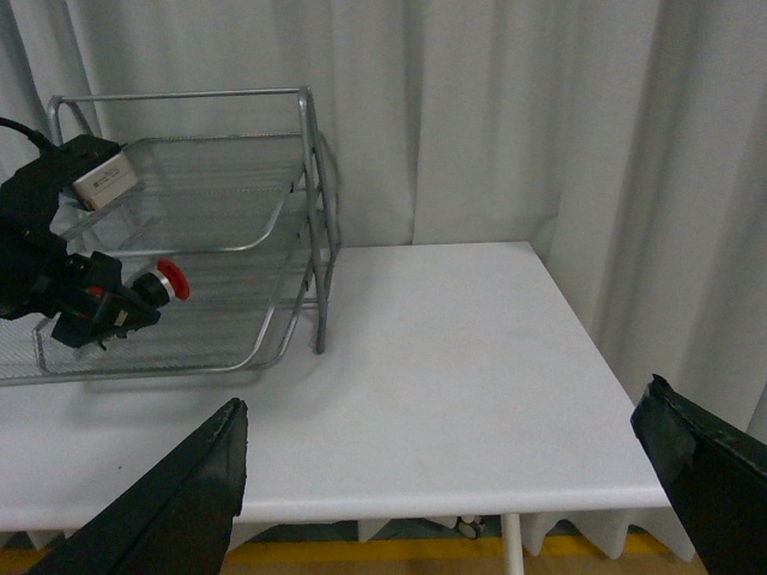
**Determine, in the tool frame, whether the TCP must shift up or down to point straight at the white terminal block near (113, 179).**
Down.

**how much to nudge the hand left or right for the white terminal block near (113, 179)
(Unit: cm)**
19.7 cm left.

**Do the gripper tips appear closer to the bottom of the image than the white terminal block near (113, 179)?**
Yes.

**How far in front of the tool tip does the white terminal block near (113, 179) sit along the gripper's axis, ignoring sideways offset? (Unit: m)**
About 0.248 m.

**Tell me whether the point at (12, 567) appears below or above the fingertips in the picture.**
Below.

